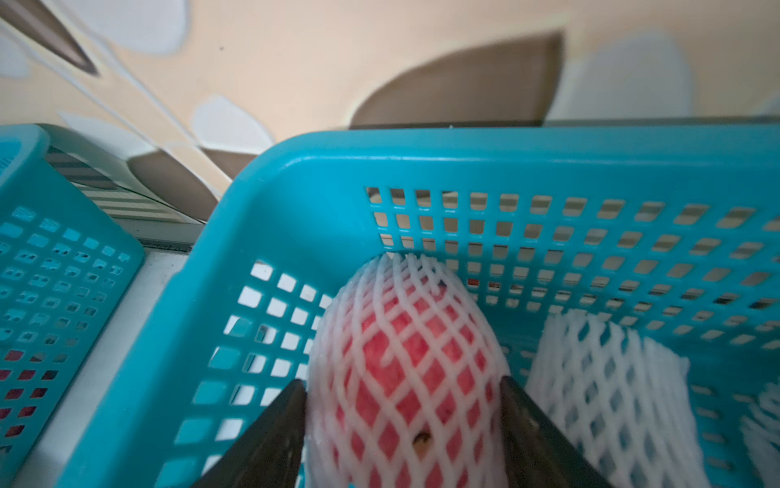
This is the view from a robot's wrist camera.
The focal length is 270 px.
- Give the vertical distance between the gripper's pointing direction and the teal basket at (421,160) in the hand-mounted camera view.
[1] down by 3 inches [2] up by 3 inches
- 2
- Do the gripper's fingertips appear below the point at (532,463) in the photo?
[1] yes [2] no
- 2
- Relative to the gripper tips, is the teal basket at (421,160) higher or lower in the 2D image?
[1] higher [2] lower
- 1
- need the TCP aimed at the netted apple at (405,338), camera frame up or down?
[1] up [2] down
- 1
